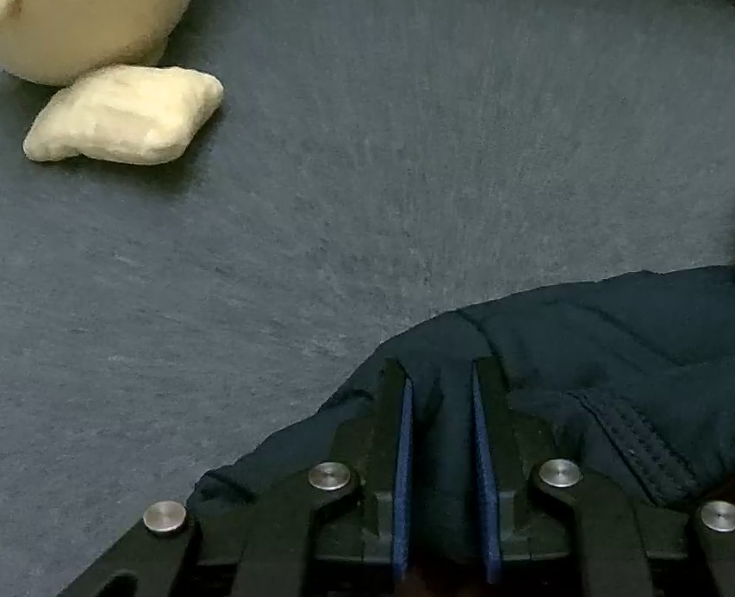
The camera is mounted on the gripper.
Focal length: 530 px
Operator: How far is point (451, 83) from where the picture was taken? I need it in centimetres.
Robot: That's 23.0 centimeters.
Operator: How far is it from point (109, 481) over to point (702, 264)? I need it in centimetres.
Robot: Best guess: 23.3 centimeters.
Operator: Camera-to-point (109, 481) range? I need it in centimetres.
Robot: Somewhere near 16.3 centimeters.
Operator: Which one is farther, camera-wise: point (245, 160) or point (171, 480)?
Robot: Point (245, 160), I'd say.
